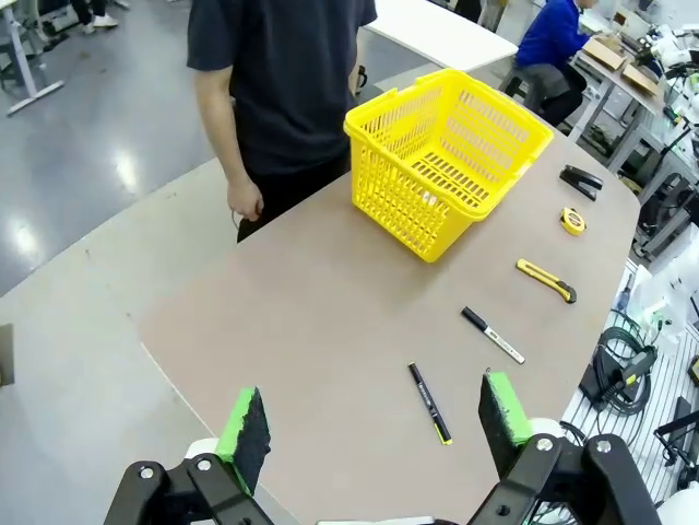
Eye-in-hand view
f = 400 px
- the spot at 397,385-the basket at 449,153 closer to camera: the spot at 397,385
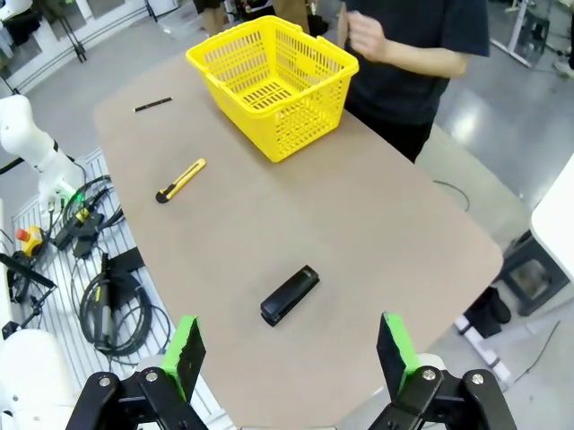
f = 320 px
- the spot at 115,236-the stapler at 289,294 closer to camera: the stapler at 289,294
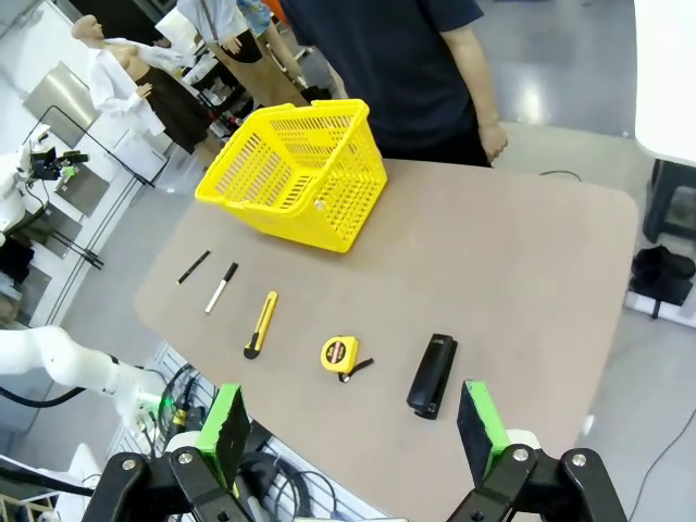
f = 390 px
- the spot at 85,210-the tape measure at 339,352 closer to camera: the tape measure at 339,352
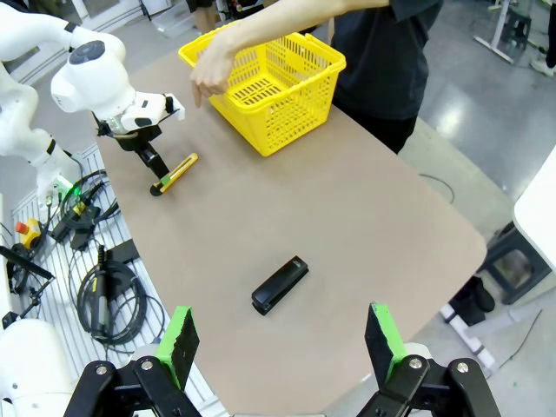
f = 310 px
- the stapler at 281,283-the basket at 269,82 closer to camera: the stapler
